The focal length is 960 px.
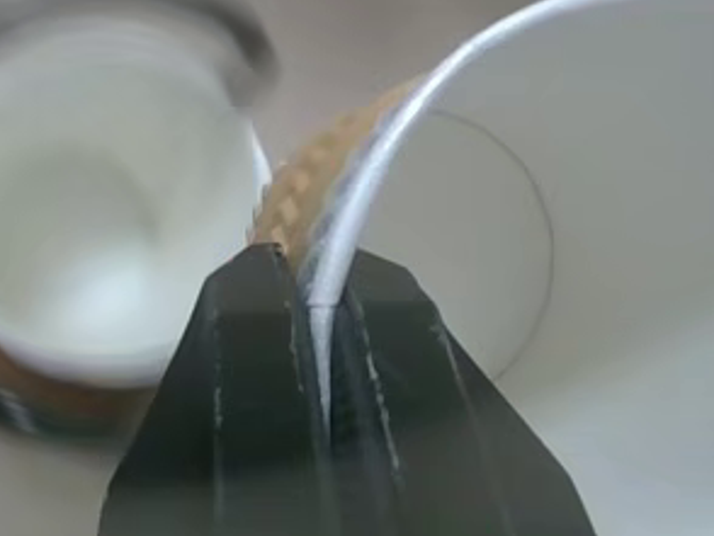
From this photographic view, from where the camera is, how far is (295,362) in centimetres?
7.1

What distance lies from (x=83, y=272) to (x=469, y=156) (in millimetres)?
168

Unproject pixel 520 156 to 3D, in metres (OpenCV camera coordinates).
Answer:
(0.024, -0.017, 0.148)

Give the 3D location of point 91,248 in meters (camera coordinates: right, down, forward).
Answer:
(-0.082, -0.006, 0.288)

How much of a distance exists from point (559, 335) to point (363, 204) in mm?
84

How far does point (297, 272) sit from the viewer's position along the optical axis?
8.3cm

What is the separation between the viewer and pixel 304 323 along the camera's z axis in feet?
0.250

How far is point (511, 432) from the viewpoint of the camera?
7.0 centimetres

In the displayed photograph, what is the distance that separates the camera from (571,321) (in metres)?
0.158

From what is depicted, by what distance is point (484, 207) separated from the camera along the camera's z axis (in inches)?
6.19

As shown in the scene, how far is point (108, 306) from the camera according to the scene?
286 mm

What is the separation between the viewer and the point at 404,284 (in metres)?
0.081

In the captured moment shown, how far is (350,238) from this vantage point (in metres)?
0.081

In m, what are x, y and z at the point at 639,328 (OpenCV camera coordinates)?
(0.040, 0.008, 0.148)
